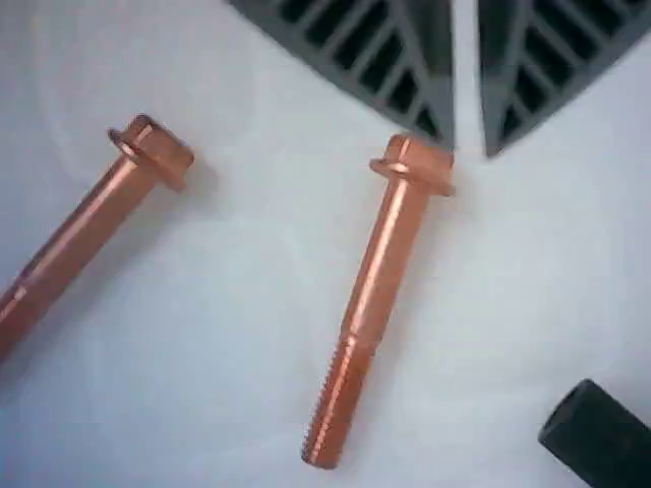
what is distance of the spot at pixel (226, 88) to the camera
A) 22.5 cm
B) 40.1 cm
A)
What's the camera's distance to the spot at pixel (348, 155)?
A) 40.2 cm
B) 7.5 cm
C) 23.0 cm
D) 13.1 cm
C)
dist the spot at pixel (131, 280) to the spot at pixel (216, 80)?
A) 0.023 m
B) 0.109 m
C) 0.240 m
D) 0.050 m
B)
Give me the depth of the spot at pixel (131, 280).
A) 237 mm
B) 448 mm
A)
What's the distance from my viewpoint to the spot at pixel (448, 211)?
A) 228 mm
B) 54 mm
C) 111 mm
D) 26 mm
A)
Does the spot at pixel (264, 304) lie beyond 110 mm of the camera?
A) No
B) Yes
B)
